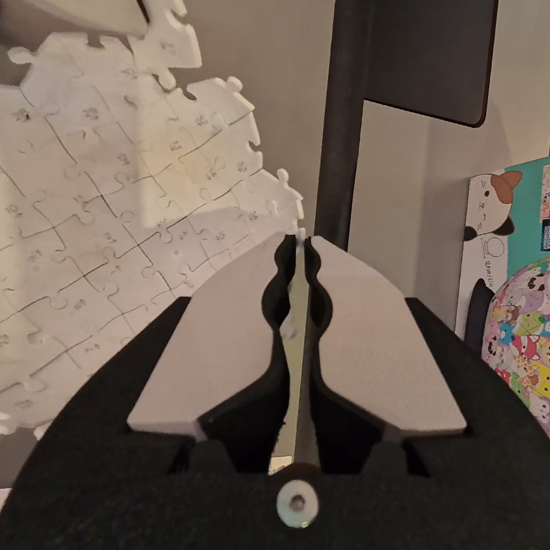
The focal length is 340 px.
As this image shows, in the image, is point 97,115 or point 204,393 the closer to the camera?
point 204,393

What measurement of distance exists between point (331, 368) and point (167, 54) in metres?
0.10

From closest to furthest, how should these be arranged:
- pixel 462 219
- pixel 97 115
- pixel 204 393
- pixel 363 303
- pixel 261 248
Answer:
pixel 204 393 → pixel 363 303 → pixel 261 248 → pixel 97 115 → pixel 462 219

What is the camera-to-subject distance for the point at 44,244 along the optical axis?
0.15m

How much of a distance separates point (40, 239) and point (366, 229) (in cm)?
16.7

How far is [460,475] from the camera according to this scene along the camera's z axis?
5.5 centimetres

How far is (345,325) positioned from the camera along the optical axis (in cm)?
8.4

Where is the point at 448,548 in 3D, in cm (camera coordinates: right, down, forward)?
(2.3, 3.6, 4.4)

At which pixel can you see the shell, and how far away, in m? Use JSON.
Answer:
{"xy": [70, 213], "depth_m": 0.151}

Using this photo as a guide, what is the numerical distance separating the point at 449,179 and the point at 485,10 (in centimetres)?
11.9

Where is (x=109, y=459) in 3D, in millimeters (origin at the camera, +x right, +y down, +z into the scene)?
(-27, 31, 61)

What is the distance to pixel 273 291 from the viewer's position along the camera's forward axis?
0.318ft

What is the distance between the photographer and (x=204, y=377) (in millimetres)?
74

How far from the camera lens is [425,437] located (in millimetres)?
61

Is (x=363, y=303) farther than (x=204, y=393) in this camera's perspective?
Yes

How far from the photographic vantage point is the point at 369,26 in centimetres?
20.2

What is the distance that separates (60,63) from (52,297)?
0.09 metres

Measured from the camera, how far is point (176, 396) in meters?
0.07
